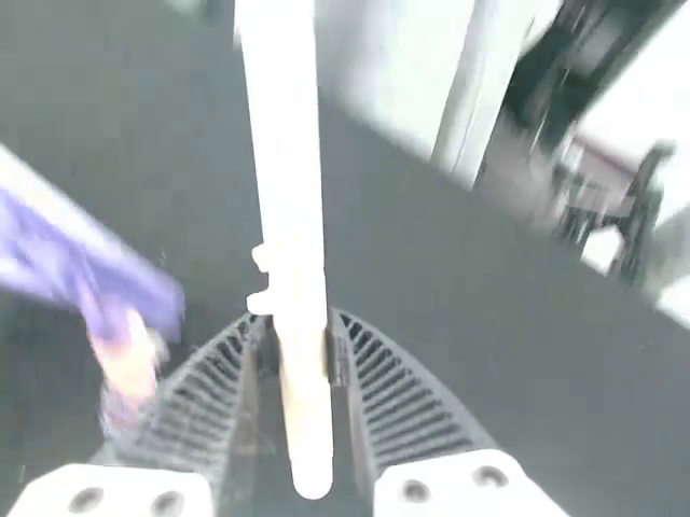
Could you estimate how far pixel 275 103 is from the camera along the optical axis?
94 millimetres

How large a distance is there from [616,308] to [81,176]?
428 mm

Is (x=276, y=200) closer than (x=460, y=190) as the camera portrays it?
Yes

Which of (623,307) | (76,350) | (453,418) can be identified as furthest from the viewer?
(623,307)

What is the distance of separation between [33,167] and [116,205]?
2.76 inches

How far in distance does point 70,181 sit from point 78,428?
18.2 centimetres

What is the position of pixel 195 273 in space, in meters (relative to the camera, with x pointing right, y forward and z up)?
(-0.100, 0.342, -0.014)

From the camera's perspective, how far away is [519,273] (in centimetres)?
39.6

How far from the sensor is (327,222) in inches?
15.21

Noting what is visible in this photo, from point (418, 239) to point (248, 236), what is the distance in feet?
0.445

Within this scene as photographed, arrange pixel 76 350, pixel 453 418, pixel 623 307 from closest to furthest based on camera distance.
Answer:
1. pixel 453 418
2. pixel 76 350
3. pixel 623 307

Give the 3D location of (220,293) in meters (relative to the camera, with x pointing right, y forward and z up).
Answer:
(-0.081, 0.336, -0.028)

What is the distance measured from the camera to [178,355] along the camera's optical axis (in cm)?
30.7

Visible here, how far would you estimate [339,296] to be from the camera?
13.87 inches

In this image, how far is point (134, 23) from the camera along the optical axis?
0.470m

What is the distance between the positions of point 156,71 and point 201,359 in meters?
0.406

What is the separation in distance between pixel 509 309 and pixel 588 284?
8.1cm

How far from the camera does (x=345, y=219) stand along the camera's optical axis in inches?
15.42

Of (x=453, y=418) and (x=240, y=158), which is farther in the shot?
(x=240, y=158)

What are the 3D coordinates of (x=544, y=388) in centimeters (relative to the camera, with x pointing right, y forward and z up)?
(14.5, 34.4, -9.5)

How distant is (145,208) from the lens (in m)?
0.362

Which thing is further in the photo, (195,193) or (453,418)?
(195,193)

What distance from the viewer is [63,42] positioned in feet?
1.442
